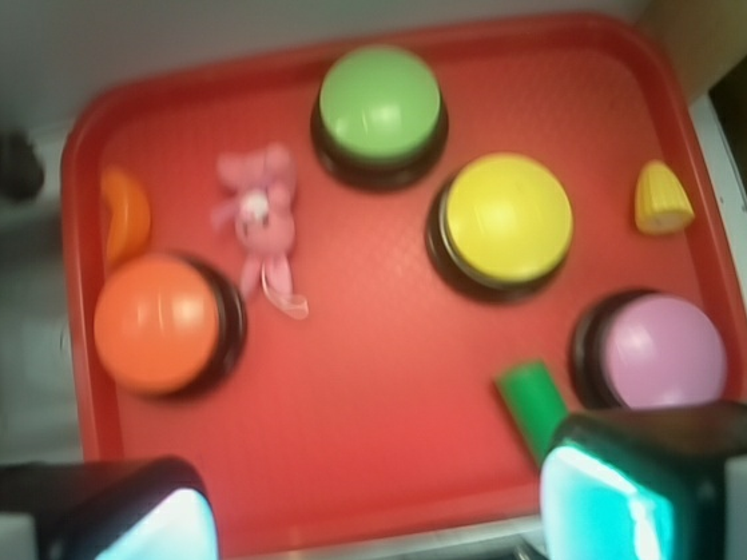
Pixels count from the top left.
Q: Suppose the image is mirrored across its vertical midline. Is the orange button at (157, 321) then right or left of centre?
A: Right
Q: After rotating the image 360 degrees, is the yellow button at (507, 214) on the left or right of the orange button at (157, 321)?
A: Right
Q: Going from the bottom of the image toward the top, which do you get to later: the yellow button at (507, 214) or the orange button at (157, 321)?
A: The yellow button
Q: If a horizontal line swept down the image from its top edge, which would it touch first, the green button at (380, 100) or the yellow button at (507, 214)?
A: The green button
